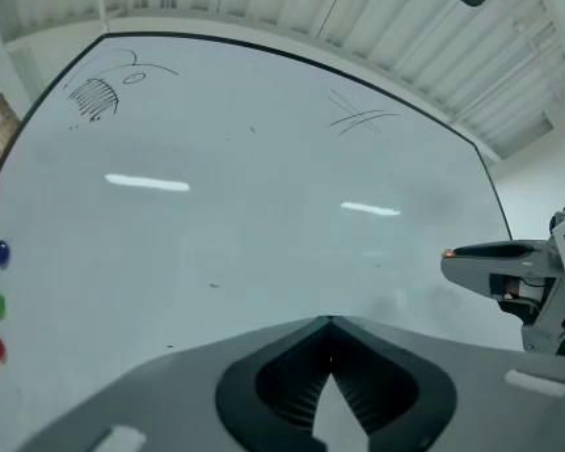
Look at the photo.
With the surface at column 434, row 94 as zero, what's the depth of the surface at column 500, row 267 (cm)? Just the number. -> -142.5
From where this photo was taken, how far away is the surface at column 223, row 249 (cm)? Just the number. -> 20.9
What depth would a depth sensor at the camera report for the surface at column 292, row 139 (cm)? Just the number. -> 28.3
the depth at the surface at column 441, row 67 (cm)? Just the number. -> 122.6
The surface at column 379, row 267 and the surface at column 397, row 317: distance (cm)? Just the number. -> 7.3
